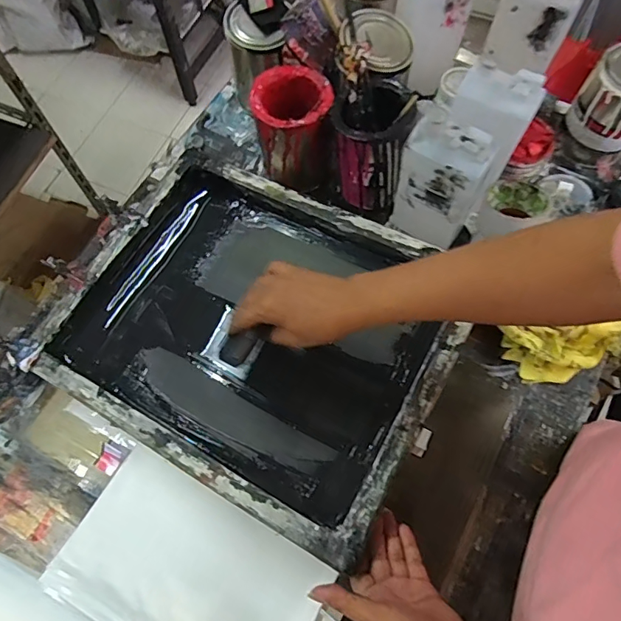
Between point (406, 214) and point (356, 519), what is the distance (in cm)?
43.5

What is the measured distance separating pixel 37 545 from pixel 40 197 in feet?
5.313

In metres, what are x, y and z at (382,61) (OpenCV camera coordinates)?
(0.098, -0.339, 0.636)

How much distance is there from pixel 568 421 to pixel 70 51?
2.434m

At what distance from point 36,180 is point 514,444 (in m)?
1.919

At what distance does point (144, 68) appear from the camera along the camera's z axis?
2.094m

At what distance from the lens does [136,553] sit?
1.852 feet

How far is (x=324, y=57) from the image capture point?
68.4 cm

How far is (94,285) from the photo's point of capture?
66.3 cm

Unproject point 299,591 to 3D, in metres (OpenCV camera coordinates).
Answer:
(-0.013, 0.338, 0.563)

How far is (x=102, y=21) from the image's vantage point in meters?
1.793

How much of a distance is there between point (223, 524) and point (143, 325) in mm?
287

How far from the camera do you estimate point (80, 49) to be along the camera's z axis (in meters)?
2.098

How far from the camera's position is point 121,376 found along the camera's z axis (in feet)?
2.069

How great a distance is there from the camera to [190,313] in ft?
2.171

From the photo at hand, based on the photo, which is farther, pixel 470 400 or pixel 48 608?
pixel 470 400

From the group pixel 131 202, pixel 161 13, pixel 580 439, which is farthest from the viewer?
pixel 161 13

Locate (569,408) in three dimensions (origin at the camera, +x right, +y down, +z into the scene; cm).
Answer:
(34.7, 13.1, 62.6)

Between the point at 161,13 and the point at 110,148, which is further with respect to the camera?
the point at 110,148

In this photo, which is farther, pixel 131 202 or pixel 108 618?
pixel 131 202

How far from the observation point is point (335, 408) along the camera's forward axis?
1.962 ft

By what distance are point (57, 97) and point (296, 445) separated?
6.957ft

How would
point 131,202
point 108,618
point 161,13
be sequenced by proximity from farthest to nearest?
point 161,13
point 131,202
point 108,618
